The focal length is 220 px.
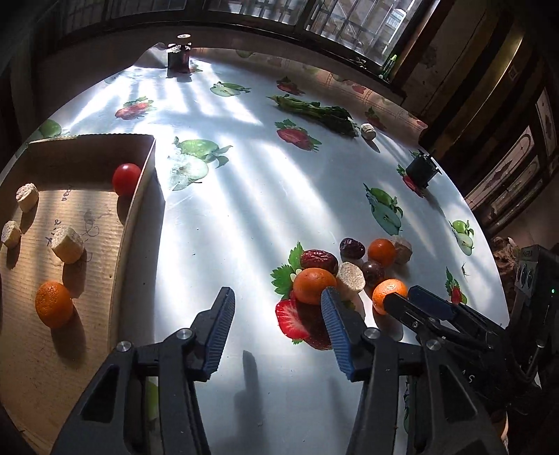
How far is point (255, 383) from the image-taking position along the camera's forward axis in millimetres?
122

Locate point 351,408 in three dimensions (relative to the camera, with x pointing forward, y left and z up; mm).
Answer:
(125, -59, -140)

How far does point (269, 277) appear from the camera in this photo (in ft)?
0.558

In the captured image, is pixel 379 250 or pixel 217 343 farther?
pixel 379 250

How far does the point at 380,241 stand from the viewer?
0.205 m

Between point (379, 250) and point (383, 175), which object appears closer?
point (379, 250)

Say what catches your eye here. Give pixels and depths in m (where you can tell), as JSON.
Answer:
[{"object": "cardboard box", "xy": [140, 195]}, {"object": "cherry tomato", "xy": [126, 178], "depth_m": 0.146}]

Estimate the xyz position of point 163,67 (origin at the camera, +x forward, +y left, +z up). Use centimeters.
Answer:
(36.1, 29.3, 42.9)

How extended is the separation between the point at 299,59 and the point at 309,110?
34.57 inches

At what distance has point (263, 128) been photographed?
0.292 m

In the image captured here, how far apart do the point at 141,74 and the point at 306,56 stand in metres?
0.928

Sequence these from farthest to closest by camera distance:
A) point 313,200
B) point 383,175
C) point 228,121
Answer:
point 383,175
point 228,121
point 313,200

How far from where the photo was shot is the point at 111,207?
5.87 inches

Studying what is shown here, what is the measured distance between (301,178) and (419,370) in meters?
0.230

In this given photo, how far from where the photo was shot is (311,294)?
0.148 m

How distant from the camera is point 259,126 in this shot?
29.2 centimetres

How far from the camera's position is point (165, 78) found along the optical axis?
326 mm

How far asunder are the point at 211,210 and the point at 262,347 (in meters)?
0.123
